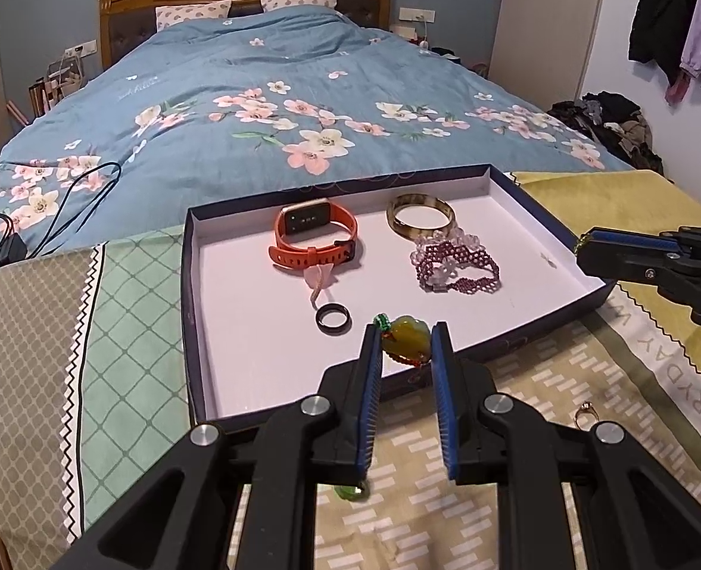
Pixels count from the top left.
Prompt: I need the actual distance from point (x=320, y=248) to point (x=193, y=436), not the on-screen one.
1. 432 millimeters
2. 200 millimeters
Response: 2.

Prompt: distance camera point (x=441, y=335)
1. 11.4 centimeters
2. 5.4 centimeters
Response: 1.

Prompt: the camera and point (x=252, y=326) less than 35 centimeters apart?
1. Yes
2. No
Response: 1.

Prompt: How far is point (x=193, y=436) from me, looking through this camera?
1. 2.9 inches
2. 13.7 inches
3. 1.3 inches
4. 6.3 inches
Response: 1.

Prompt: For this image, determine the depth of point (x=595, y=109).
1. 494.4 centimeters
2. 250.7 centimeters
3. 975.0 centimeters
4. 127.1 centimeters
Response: 4.

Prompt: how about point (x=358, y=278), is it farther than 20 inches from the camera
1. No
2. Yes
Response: 1.

